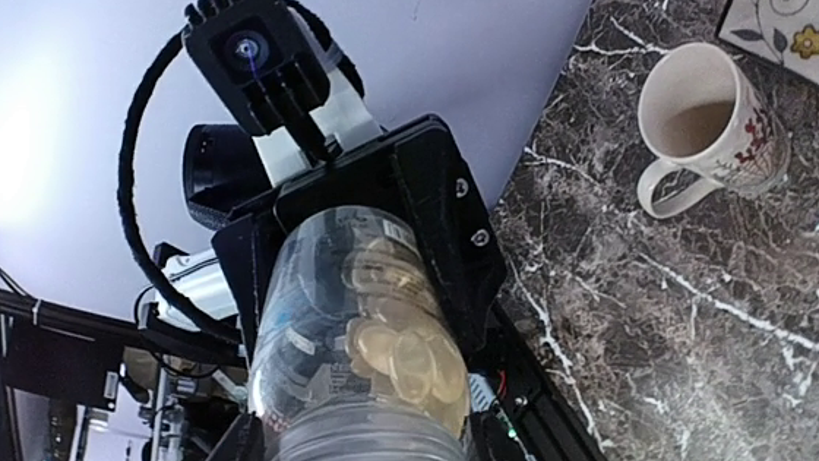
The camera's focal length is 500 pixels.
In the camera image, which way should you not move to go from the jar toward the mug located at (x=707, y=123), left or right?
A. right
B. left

B.

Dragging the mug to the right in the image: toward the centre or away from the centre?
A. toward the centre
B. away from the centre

B.

